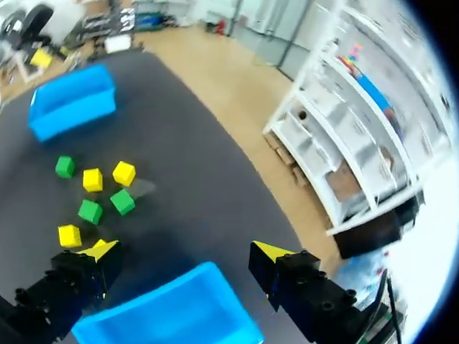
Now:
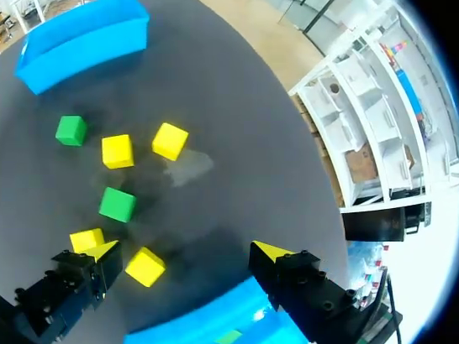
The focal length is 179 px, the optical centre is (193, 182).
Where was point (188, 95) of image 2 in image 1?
[141, 142]
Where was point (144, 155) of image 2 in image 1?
[109, 183]
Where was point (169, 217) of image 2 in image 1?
[123, 222]
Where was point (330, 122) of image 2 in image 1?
[306, 150]
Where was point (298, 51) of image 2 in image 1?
[271, 88]
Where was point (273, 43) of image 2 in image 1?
[247, 84]
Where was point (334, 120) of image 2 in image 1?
[308, 146]
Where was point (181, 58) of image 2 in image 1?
[139, 115]
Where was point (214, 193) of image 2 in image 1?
[155, 206]
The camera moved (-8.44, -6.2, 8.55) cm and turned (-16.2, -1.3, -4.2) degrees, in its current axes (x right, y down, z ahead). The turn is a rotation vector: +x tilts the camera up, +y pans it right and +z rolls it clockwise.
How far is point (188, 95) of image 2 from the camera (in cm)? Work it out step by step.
In image 1: (141, 142)
Lens distortion: too large to triangulate
Depth by eye ≈ 23.3 cm
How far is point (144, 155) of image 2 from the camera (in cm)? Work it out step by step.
In image 1: (109, 183)
Lens distortion: too large to triangulate
Depth by eye ≈ 20.9 cm
